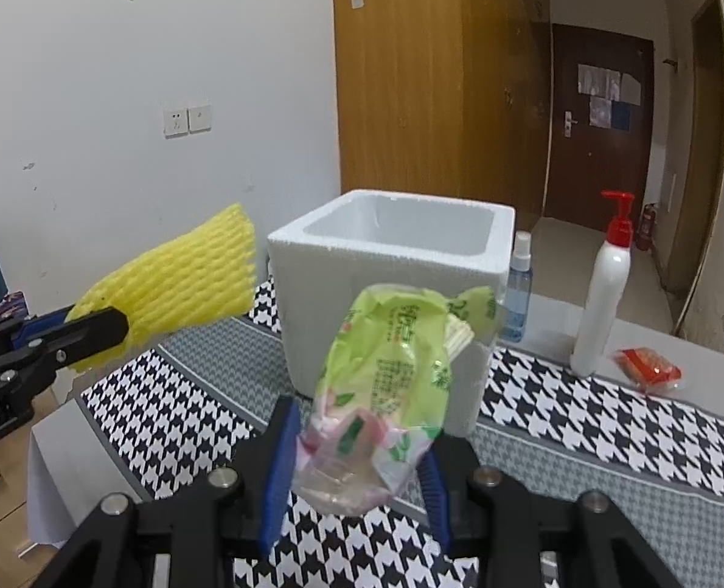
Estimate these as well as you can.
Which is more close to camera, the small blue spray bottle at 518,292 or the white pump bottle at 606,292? white pump bottle
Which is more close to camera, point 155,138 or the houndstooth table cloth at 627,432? houndstooth table cloth at 627,432
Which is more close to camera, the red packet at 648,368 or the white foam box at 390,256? white foam box
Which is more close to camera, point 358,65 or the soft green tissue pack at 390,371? soft green tissue pack at 390,371
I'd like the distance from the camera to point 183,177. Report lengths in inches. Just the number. 41.6
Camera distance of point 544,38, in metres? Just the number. 2.414
